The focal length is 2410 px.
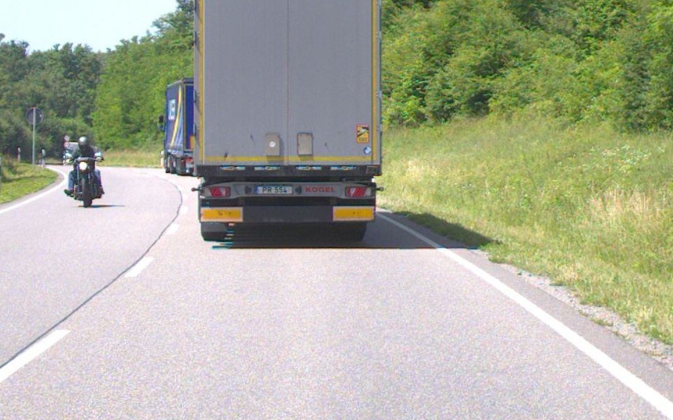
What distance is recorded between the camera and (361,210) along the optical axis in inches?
1259

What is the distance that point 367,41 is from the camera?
104 ft

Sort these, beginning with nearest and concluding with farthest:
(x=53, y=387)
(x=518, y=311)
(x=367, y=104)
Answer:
(x=53, y=387)
(x=518, y=311)
(x=367, y=104)

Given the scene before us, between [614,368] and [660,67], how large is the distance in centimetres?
4570

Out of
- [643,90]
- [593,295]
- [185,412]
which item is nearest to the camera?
[185,412]

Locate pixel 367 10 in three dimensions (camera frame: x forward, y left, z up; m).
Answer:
(31.81, -0.41, 2.62)

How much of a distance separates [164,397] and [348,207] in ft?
61.2

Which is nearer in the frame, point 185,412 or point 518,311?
point 185,412

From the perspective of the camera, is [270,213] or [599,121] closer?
[270,213]

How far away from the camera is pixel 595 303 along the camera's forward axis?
22490 millimetres

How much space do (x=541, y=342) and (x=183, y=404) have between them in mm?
4672

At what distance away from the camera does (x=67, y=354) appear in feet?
55.7

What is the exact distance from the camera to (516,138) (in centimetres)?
7908

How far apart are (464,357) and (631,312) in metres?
5.12

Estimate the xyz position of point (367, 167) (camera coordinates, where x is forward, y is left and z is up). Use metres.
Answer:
(31.89, -0.41, 0.56)

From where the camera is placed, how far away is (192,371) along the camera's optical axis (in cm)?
1581

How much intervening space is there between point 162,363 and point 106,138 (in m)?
39.2

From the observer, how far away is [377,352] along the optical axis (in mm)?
17202

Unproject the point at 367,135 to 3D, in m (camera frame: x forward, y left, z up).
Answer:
(31.86, -0.41, 0.98)

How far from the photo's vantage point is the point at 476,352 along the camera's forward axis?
17.2 metres

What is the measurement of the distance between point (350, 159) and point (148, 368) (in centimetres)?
1618

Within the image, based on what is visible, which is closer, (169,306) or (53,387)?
(53,387)

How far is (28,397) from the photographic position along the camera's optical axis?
14.3 m
